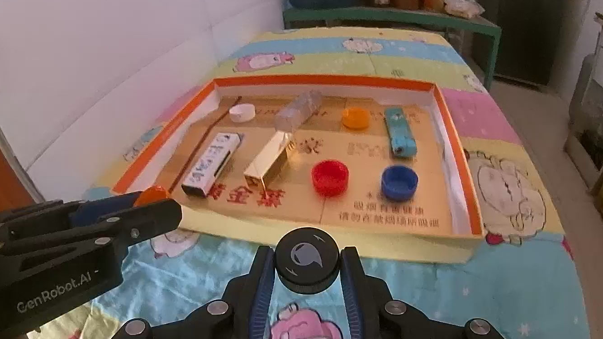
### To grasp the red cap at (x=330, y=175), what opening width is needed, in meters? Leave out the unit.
0.030

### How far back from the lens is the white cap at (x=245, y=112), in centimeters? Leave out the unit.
31.1

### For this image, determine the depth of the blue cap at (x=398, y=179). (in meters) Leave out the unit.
0.222

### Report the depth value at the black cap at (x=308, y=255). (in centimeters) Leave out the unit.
11.9

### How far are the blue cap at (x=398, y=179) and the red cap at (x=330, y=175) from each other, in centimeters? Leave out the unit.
5.7

